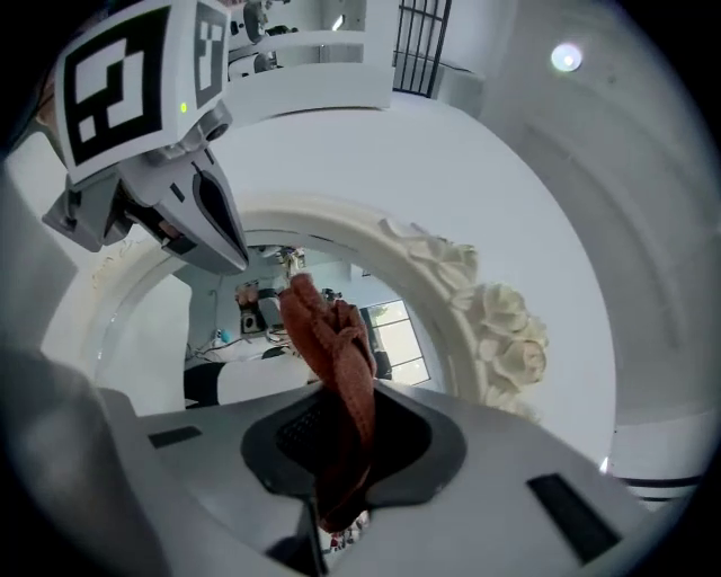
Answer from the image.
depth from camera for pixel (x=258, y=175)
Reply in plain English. I'd say 9 inches.
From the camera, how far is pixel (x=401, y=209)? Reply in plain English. Its depth is about 8 inches.
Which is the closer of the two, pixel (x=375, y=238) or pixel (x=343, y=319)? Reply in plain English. That's pixel (x=343, y=319).
